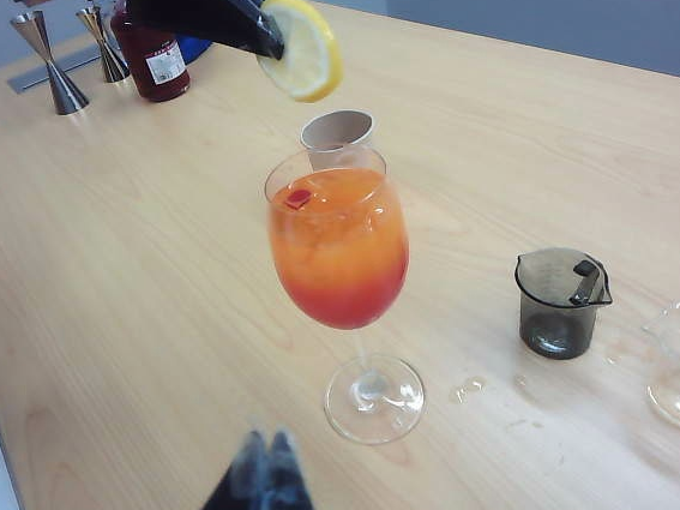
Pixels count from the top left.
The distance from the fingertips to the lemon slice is 8 inches.
